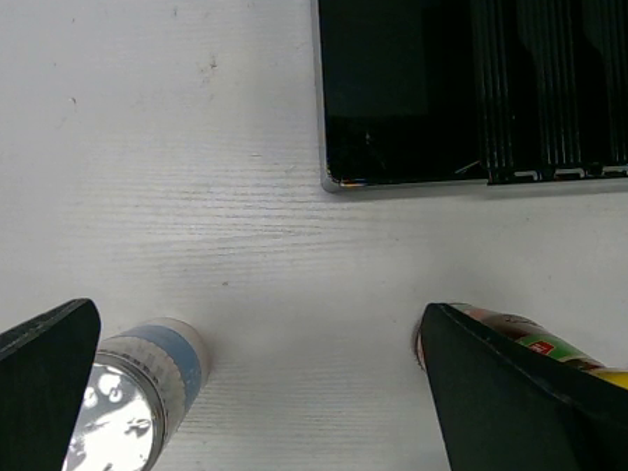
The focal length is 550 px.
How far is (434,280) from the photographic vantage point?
363mm

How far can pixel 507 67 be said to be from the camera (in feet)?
1.159

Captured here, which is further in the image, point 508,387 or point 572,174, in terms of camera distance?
point 572,174

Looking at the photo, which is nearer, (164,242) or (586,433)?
(586,433)

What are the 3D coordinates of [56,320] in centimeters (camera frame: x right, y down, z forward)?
(-5.9, 2.0, 12.2)

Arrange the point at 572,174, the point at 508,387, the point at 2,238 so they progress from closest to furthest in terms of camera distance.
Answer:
1. the point at 508,387
2. the point at 572,174
3. the point at 2,238

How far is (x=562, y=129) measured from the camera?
35.6cm

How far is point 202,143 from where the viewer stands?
0.358m

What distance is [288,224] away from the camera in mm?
359

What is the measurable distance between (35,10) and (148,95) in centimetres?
9.7

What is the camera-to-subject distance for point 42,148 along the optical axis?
0.352 meters

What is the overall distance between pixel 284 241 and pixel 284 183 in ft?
0.123

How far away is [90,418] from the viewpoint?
20.2 centimetres

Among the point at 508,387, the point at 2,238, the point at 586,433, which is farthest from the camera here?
the point at 2,238

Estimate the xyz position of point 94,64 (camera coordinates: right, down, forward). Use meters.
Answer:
(-0.146, -0.113, 0.357)

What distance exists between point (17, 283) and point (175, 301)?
0.106 meters

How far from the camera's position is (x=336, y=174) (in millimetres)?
310

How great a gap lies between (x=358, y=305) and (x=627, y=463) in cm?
29.6

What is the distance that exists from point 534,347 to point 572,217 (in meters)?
0.177

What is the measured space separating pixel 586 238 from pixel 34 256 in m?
0.364

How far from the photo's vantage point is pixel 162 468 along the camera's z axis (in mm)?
346

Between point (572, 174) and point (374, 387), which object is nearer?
point (572, 174)

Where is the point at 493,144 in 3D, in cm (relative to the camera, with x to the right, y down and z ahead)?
(10.8, -5.5, 33.9)
